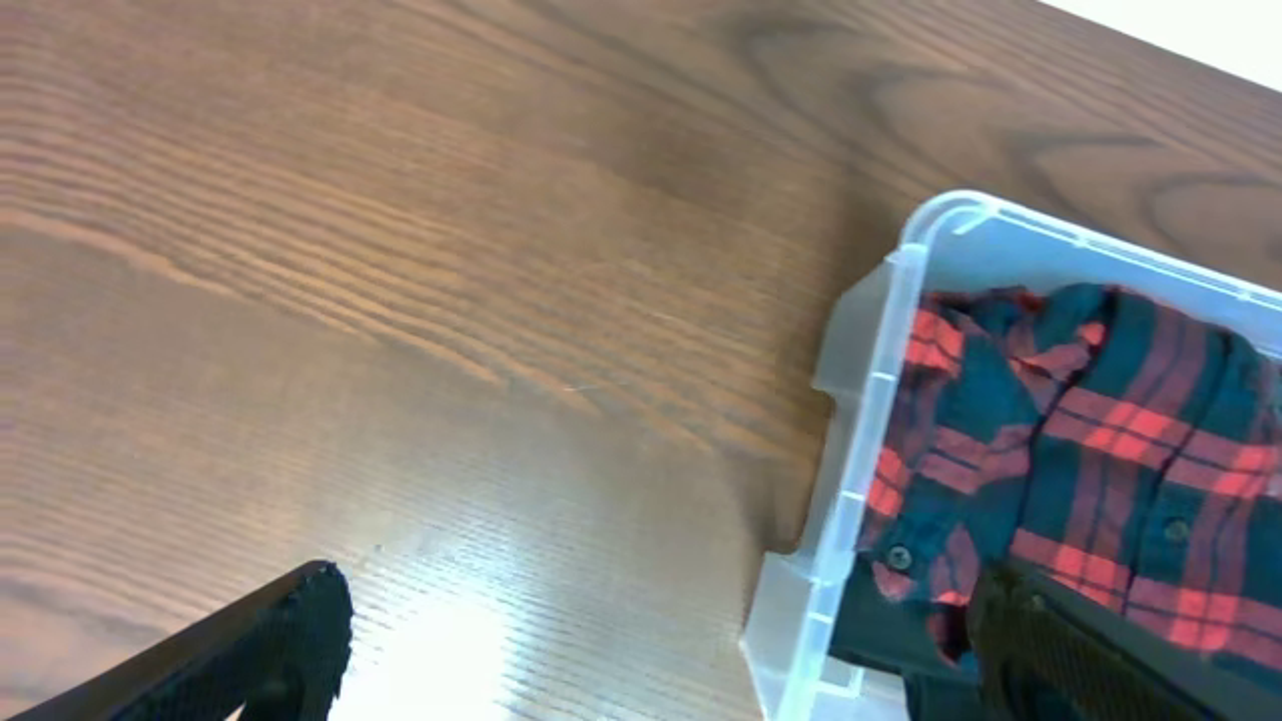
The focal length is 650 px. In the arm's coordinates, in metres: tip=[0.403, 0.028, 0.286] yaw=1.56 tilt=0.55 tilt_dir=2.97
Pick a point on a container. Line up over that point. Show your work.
Container: pixel (982, 243)
Where the gripper would land: (590, 457)
Error right in the picture ≈ 0.175 m
Error up in the picture ≈ 0.107 m
Picture right, in the arm's axes = (cos(yaw), sin(yaw)) = (cos(1.56), sin(1.56)) = (0.011, 1.000)
Picture up, in the arm's axes = (-sin(yaw), cos(yaw)) = (-1.000, 0.011)
Move = error right · picture right + error up · picture up = 0.175 · (0.011, 1.000) + 0.107 · (-1.000, 0.011) = (-0.105, 0.176) m
Target = tip + move = (0.403, 0.028) + (-0.105, 0.176) = (0.298, 0.204) m
Length of the move = √((-0.105)² + 0.176²) = 0.205 m
Already lined up (within 0.02 m)? 0.205 ≥ 0.02, so no
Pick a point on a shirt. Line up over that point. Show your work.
Shirt: pixel (1078, 459)
Where the gripper would land: (590, 457)
Error right in the picture ≈ 0.226 m
Error up in the picture ≈ 0.008 m
Picture right, in the arm's axes = (cos(yaw), sin(yaw)) = (cos(1.56), sin(1.56)) = (0.011, 1.000)
Picture up, in the arm's axes = (-sin(yaw), cos(yaw)) = (-1.000, 0.011)
Move = error right · picture right + error up · picture up = 0.226 · (0.011, 1.000) + 0.008 · (-1.000, 0.011) = (-0.006, 0.226) m
Target = tip + move = (0.403, 0.028) + (-0.006, 0.226) = (0.397, 0.254) m
Length of the move = √((-0.006)² + 0.226²) = 0.226 m
Already lined up (within 0.02 m)? 0.226 ≥ 0.02, so no
